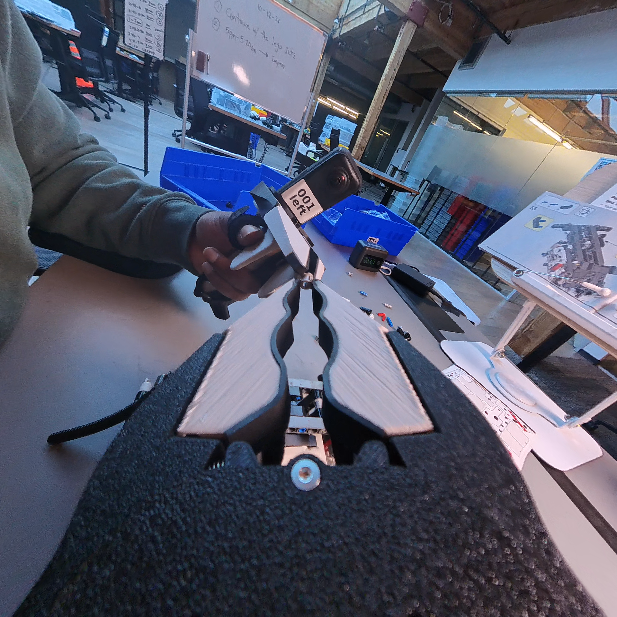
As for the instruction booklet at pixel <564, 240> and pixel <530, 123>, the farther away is pixel <530, 123>.
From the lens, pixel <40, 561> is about 13.6 centimetres away.
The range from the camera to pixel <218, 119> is 270.3 centimetres.
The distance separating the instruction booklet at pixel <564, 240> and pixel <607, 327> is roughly 14.8 centimetres.
